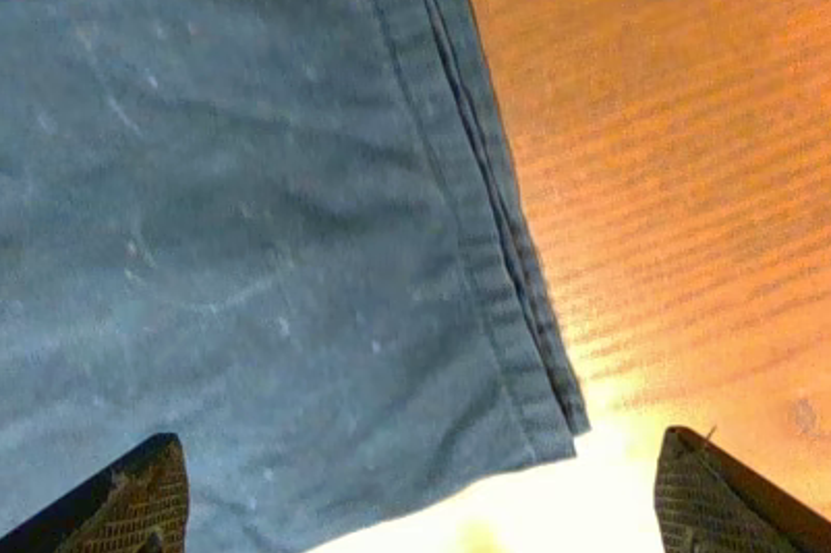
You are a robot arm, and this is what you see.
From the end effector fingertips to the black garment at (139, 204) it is 11.5 centimeters.
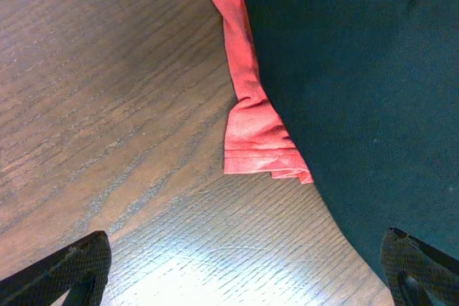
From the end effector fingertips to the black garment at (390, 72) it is 22.0 centimeters.
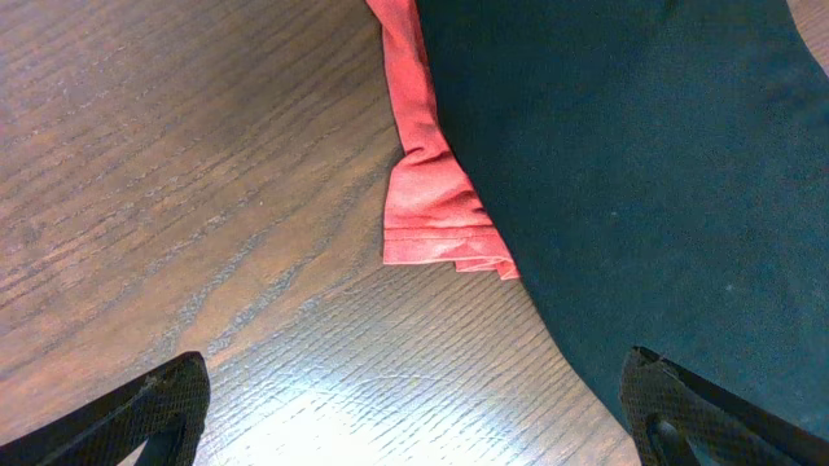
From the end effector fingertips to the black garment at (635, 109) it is 22.0 centimeters.
